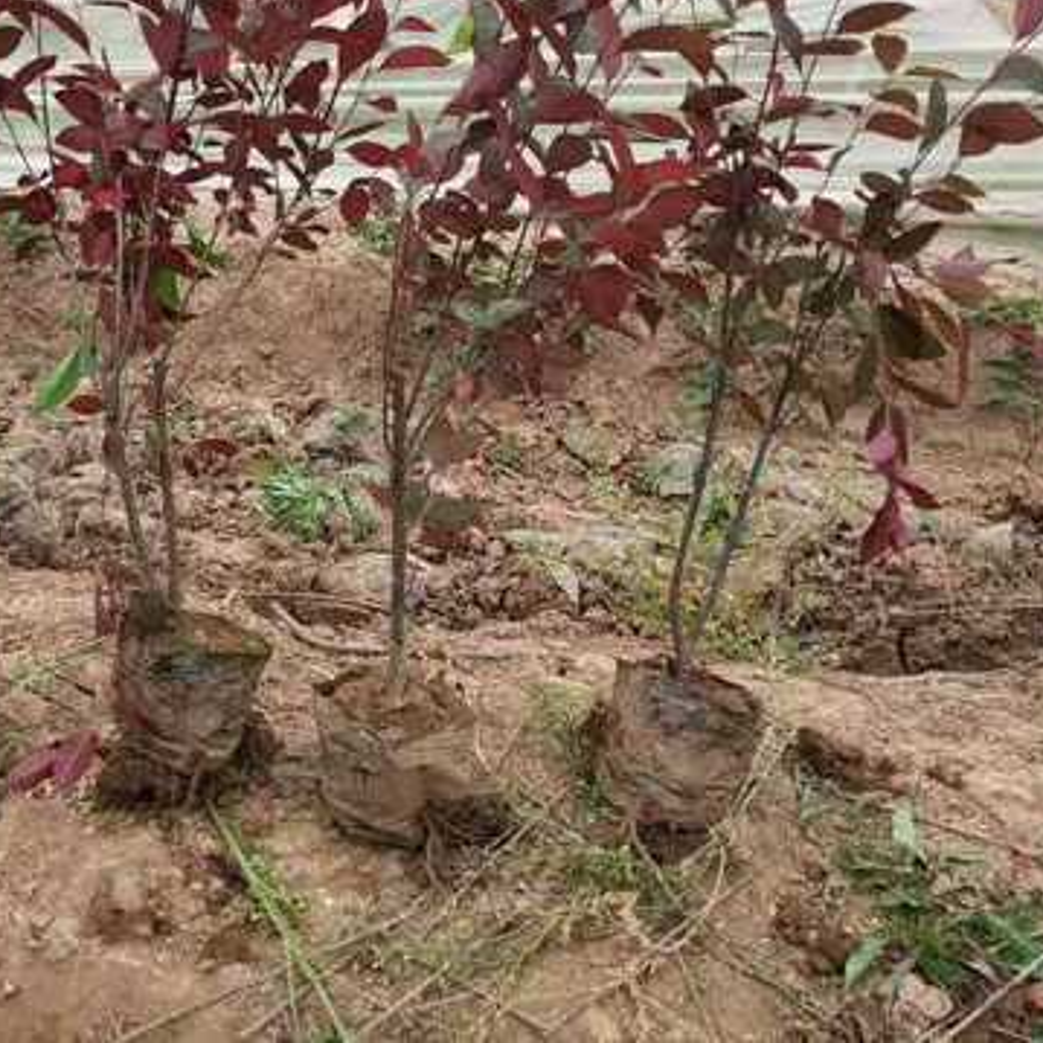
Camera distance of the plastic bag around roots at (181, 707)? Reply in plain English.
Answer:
Looks like 1.43m.
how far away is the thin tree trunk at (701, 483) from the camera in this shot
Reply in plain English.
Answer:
1.41m.
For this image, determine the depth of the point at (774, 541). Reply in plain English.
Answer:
Close to 2.13m.
